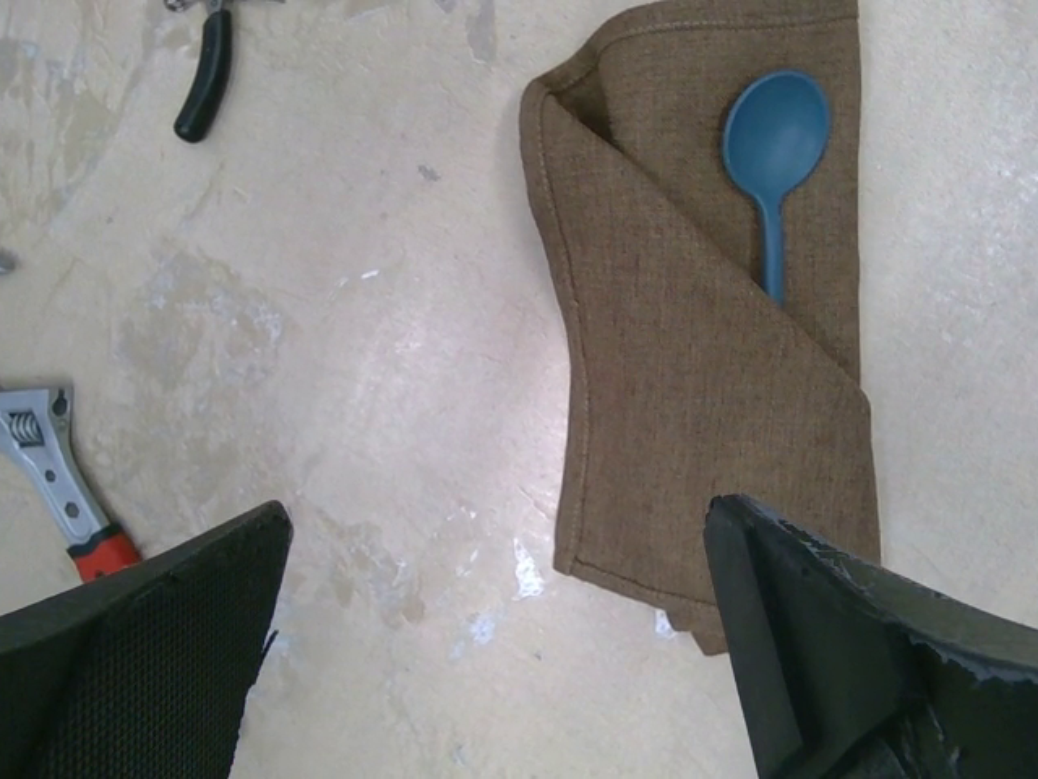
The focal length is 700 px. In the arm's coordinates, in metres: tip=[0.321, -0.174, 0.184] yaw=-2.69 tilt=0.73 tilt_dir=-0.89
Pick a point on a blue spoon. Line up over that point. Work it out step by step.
Blue spoon: at (779, 114)
Spot straight below the gripper: (594, 407)
Error right in the picture ~ 0.069 m
Error up in the picture ~ 0.115 m
Picture right, in the arm's axes = (cos(yaw), sin(yaw)) = (cos(-2.69), sin(-2.69)) = (-0.900, -0.436)
Picture up, in the arm's axes = (-sin(yaw), cos(yaw)) = (0.436, -0.900)
Move = error right * picture right + error up * picture up = 0.069 * (-0.900, -0.436) + 0.115 * (0.436, -0.900) = (-0.012, -0.134) m
Goal = tip + move = (0.321, -0.174) + (-0.012, -0.134) = (0.309, -0.308) m
Distance to move = sqrt((-0.012)**2 + (-0.134)**2) = 0.135 m
Lined up already (within 0.02 m)? 0.135 >= 0.02, so no
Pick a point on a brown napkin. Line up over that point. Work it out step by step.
Brown napkin: at (717, 396)
Spot straight below the gripper: (594, 407)
Error right in the picture ~ 0.051 m
Error up in the picture ~ 0.010 m
Picture right, in the arm's axes = (cos(yaw), sin(yaw)) = (cos(-2.69), sin(-2.69)) = (-0.900, -0.436)
Picture up, in the arm's axes = (-sin(yaw), cos(yaw)) = (0.436, -0.900)
Move = error right * picture right + error up * picture up = 0.051 * (-0.900, -0.436) + 0.010 * (0.436, -0.900) = (-0.042, -0.031) m
Goal = tip + move = (0.321, -0.174) + (-0.042, -0.031) = (0.279, -0.205) m
Distance to move = sqrt((-0.042)**2 + (-0.031)**2) = 0.052 m
Lined up already (within 0.02 m)? 0.052 >= 0.02, so no
